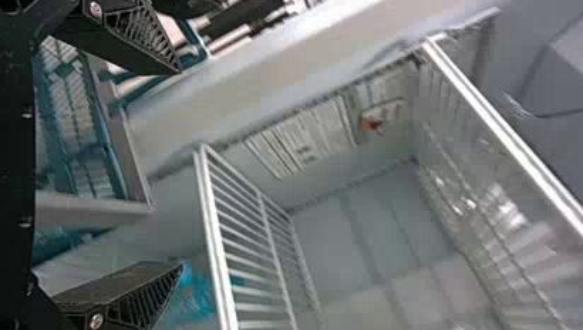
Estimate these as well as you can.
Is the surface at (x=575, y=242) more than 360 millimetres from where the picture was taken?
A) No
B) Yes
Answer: A
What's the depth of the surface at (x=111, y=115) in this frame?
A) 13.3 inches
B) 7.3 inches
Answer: A
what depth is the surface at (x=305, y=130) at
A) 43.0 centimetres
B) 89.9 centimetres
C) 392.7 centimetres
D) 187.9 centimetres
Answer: A
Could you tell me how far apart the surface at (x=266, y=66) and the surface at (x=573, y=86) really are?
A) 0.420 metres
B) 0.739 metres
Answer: A
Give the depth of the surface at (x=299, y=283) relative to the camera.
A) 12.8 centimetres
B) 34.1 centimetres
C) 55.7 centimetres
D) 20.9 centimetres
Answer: C
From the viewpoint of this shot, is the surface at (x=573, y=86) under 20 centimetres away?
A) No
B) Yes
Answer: A
